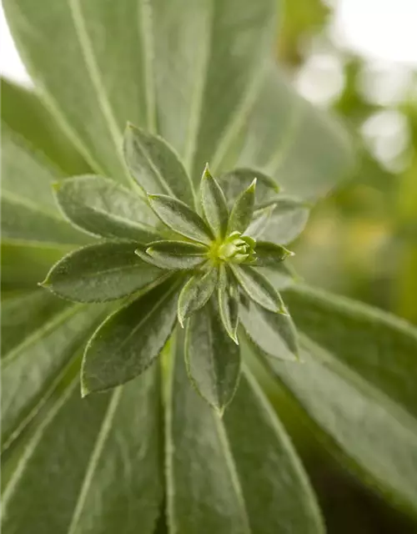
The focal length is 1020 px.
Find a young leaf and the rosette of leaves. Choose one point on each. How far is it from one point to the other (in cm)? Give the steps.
Young leaf: pixel (101, 273), depth ≈ 14.9 cm
Rosette of leaves: pixel (174, 269), depth ≈ 14.0 cm
Difference across the image ≈ 1.1 cm
Depth difference = 14.9 − 14.0 = 0.9 cm
Total distance = √(difference across the image² + depth difference²) = √(1.1² + 0.9²) = 1.4 cm
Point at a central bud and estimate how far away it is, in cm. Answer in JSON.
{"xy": [237, 249], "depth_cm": 13.9}
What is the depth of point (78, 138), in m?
0.179
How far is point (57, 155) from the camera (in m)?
0.199
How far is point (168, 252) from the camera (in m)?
0.140
